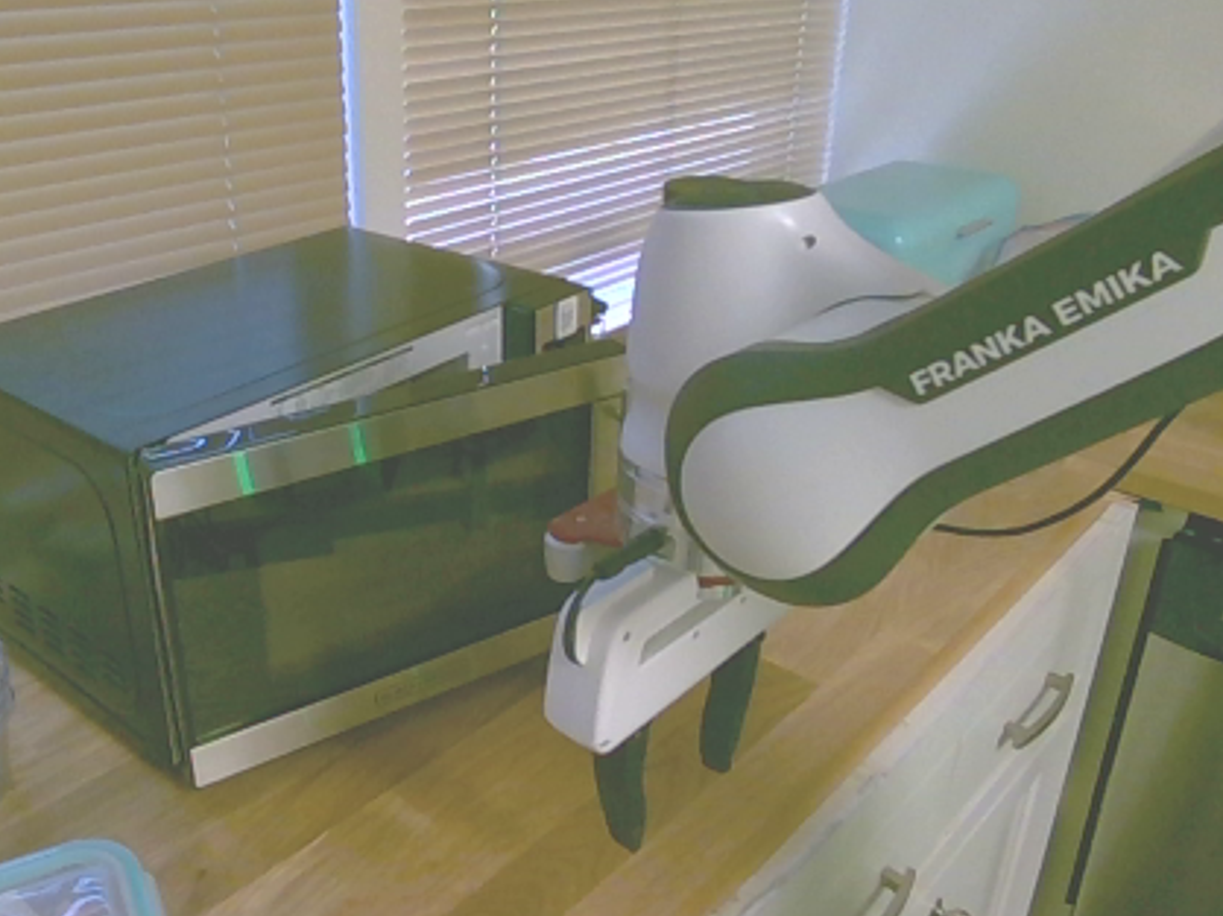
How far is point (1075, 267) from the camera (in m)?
0.347
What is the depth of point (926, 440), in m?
0.381
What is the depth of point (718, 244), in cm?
49.8
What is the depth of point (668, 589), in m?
0.551
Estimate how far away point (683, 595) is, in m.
0.560
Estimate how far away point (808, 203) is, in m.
0.500
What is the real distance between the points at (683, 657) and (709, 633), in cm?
2.3
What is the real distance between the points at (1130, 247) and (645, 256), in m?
0.225
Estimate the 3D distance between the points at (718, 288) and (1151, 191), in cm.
18.4
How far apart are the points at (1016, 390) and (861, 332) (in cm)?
8.4
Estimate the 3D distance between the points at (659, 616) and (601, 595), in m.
0.035
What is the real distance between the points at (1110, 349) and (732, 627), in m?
0.298
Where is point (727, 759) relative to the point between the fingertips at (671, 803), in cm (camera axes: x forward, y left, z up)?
1.6, -3.5, 2.0
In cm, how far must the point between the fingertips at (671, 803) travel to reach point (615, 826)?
5.1
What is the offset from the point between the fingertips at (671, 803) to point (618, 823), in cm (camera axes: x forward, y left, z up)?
-3.9, 3.5, 0.2
